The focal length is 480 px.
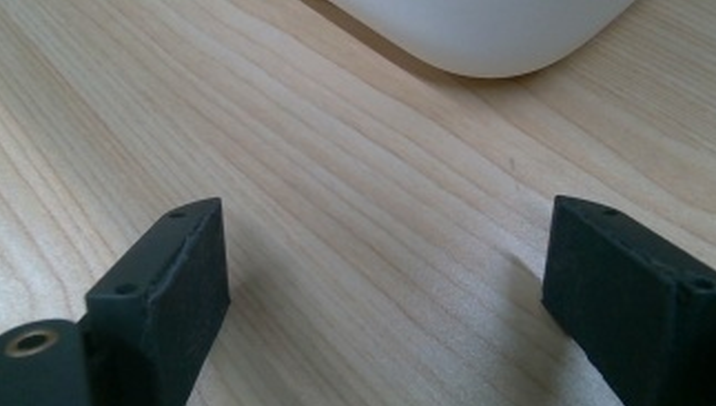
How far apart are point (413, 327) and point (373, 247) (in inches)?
0.78

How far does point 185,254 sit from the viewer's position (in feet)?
0.235

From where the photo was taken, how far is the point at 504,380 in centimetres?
9.7

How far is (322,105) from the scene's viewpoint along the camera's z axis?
0.130 m

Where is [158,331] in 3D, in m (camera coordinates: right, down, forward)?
(-0.026, 0.016, 0.061)

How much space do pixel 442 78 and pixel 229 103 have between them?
2.35 inches

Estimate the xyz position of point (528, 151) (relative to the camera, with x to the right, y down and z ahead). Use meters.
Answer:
(0.044, -0.013, 0.124)

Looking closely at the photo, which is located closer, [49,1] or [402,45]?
[402,45]

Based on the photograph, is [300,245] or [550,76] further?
[550,76]

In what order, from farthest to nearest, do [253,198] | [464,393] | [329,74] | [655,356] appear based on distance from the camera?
[329,74], [253,198], [464,393], [655,356]

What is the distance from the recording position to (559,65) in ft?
0.458

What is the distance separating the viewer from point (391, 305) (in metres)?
0.104

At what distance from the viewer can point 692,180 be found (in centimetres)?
12.1

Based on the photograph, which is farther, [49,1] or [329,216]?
[49,1]

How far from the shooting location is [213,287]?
83 millimetres

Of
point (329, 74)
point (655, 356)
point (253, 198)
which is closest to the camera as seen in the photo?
point (655, 356)

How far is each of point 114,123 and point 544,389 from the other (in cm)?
12.1

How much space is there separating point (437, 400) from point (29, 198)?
10.5cm

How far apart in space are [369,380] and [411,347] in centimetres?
1.1

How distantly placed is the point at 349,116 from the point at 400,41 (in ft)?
0.079

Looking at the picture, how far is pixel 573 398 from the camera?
96mm

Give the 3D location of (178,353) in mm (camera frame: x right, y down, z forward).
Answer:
(-25, 21, 67)

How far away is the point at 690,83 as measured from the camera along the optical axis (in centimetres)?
13.7
